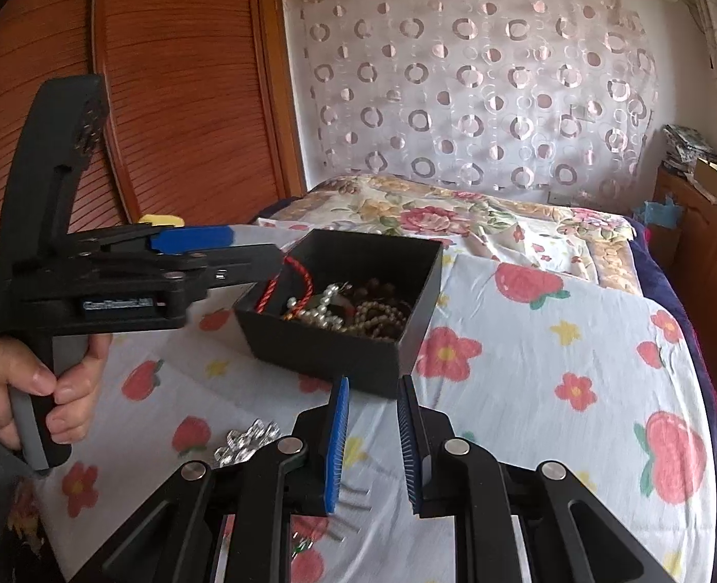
For the log: distance between the spot at (x=198, y=115) and the spot at (x=615, y=329) in mm?
Answer:
1185 millimetres
How far is the spot at (x=390, y=193) to the spot at (x=234, y=453) in mm?
Answer:
1238 millimetres
what depth is the spot at (x=453, y=183) at
(Unit: mm)
Answer:
1938 millimetres
Farther one, the spot at (x=361, y=184) or the spot at (x=234, y=453)?
Answer:
The spot at (x=361, y=184)
Which is closer to where the photo was taken from, the spot at (x=316, y=307) or the spot at (x=390, y=193)?
Answer:
The spot at (x=316, y=307)
Tell me the depth offset from the spot at (x=615, y=329) to the spot at (x=198, y=115). (Unit: mm)
Answer:
628 millimetres
